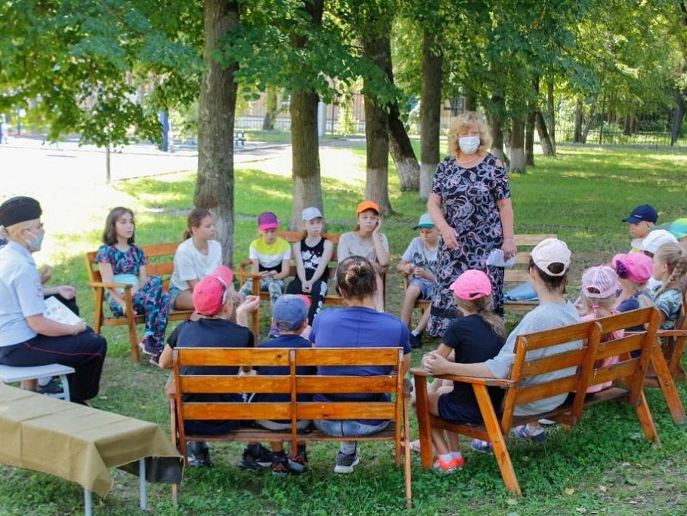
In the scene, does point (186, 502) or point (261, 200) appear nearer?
point (186, 502)

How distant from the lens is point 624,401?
5.66 m

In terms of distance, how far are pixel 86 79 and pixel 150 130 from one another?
1023 millimetres

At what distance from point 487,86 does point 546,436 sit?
16409mm

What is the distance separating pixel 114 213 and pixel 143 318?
917 millimetres

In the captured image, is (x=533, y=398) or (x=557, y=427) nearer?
(x=533, y=398)

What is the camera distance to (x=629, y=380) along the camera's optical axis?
5.52 meters

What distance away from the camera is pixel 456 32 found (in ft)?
43.9

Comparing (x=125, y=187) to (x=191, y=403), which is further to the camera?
(x=125, y=187)

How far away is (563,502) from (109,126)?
28.3 feet

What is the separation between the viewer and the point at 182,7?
1048cm

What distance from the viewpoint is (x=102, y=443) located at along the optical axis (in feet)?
14.3

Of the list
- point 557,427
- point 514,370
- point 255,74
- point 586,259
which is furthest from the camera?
point 586,259

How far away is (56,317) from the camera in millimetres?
6173

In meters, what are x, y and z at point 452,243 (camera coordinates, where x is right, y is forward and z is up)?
(0.83, 7.25, 0.11)

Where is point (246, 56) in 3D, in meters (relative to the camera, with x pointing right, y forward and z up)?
(-0.96, 9.40, 1.99)

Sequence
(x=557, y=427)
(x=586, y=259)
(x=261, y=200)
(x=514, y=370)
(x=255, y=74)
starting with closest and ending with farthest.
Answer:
(x=514, y=370) < (x=557, y=427) < (x=255, y=74) < (x=586, y=259) < (x=261, y=200)

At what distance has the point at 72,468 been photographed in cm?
439

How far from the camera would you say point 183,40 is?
11.5 meters

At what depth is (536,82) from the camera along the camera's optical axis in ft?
78.6

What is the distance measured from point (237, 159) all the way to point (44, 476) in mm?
26554

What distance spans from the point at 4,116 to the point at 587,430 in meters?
8.60

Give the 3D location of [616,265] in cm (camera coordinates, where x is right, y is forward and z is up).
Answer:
(179, 622, -5)
